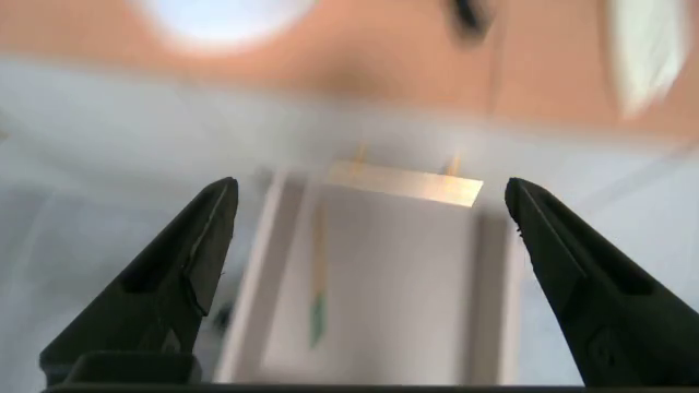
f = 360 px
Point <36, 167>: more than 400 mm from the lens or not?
yes
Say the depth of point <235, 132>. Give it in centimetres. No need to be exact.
I'd say 31 cm.
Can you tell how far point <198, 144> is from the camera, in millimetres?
It's about 349 mm away.
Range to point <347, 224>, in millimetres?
That's 616 mm.
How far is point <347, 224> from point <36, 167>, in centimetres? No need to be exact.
Close to 53 cm.
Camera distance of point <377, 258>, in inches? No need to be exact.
24 in, roughly.
